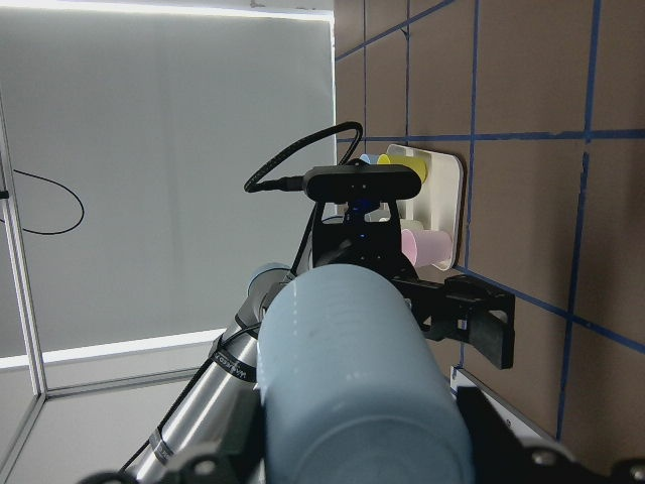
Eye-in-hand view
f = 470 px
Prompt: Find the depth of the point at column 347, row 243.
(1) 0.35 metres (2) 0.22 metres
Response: (1)

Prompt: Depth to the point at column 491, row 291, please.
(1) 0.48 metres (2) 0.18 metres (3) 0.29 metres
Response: (3)

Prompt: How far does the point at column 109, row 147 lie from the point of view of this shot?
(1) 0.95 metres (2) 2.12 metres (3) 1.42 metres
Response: (2)

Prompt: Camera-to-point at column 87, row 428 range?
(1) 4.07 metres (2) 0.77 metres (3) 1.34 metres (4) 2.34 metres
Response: (3)

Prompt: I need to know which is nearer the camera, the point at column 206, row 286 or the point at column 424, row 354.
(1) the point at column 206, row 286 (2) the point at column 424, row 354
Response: (2)

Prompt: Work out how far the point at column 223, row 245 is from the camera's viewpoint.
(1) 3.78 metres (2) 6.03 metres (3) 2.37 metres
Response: (3)

